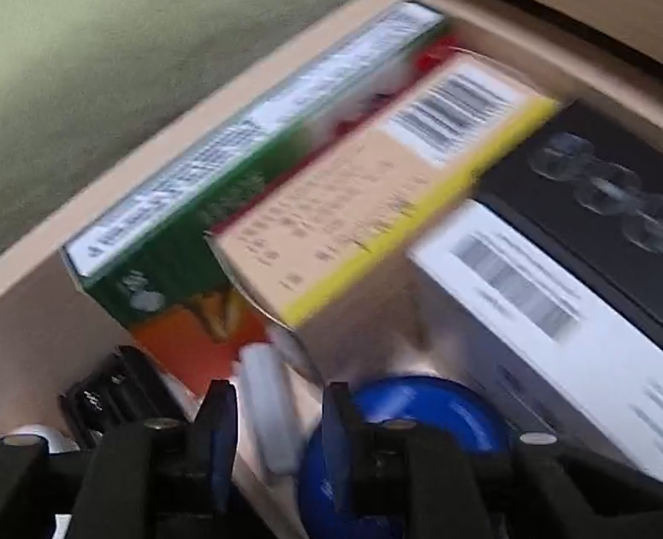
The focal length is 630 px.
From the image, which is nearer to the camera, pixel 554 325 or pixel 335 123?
pixel 554 325

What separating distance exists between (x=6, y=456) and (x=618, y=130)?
0.160 metres

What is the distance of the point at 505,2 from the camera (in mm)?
187

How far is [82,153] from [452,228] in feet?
0.921

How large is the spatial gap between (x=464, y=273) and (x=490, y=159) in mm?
35

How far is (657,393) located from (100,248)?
0.149 meters

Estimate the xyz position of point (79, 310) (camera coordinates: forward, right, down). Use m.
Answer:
(0.194, -0.080, 0.014)

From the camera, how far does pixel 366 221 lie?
17.0cm

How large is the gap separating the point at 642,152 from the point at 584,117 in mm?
20

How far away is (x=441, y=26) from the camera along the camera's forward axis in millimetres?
194

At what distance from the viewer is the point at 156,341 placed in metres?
0.197

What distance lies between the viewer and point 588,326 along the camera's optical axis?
0.142 m

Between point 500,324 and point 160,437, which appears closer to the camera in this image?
point 160,437

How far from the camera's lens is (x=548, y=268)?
0.151 metres

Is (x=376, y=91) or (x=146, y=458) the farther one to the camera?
(x=376, y=91)

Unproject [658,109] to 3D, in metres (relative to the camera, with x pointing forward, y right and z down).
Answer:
(0.150, 0.087, -0.041)

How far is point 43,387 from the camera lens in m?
0.204

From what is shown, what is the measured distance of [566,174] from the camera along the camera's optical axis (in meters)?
0.159

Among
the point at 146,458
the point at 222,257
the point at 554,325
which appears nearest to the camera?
the point at 146,458

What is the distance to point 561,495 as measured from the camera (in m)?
0.073

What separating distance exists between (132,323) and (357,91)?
98 mm

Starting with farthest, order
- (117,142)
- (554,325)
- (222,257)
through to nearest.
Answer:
(117,142)
(222,257)
(554,325)

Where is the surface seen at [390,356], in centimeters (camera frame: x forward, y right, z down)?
(19.4, 1.8, 2.7)
